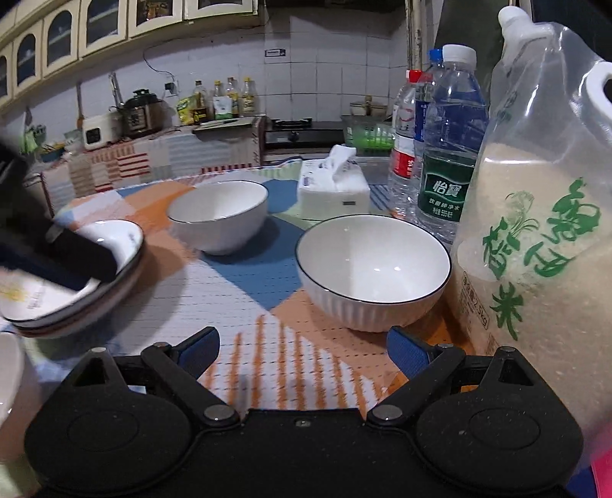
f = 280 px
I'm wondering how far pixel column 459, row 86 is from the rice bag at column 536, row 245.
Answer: I'd say 174 millimeters.
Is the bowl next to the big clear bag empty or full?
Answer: The bowl is empty.
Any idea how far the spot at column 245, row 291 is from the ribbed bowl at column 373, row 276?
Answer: Looks like 121 millimeters.
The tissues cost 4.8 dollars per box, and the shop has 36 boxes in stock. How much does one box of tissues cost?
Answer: 4.8 dollars
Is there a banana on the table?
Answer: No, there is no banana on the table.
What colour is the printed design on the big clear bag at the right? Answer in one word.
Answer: Green
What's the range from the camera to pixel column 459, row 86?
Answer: Roughly 187 millimeters.
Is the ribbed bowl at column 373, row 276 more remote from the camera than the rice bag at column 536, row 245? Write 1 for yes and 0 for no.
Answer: 1
